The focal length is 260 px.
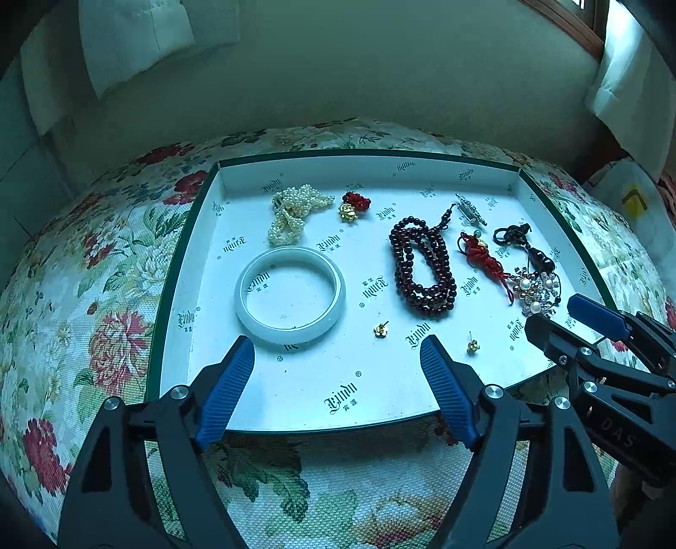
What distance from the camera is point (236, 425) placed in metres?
0.11

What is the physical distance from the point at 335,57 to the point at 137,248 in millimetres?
390

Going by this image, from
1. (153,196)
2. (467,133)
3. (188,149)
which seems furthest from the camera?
(467,133)

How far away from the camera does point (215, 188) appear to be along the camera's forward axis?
20.2 centimetres

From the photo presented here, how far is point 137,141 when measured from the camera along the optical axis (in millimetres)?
341

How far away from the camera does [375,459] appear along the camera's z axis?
10.8 cm

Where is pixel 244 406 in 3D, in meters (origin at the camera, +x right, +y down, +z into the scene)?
(-0.050, 0.072, 0.120)

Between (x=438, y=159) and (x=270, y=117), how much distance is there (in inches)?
11.47

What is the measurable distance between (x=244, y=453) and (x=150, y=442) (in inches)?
2.47

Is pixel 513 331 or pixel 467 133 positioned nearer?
pixel 513 331

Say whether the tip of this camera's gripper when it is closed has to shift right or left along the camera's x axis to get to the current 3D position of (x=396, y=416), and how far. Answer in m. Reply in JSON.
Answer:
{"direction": "right", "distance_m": 0.032}

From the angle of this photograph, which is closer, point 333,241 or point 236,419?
point 236,419

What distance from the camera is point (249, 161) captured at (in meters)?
0.21

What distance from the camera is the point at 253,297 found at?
16.1cm

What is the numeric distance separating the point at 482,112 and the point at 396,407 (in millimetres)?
533

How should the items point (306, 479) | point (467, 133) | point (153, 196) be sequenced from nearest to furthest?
point (306, 479) → point (153, 196) → point (467, 133)

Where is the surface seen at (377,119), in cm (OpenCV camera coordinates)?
(6.5, -24.6, 36.4)

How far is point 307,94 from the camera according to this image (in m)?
0.35

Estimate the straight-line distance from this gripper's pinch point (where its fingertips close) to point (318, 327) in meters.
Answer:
0.02

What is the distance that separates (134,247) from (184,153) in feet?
0.75

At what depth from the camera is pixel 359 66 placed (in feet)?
1.07

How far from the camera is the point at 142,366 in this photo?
0.418 ft

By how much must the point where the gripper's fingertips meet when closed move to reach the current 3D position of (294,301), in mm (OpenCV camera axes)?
(-27, -17, 30)

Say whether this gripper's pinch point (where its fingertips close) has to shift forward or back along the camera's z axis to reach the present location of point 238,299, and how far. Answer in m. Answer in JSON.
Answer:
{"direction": "forward", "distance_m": 0.020}

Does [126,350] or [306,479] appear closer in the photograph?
[306,479]

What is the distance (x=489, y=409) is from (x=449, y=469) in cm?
7.6

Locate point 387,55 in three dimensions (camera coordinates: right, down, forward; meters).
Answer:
(0.082, -0.360, 0.312)
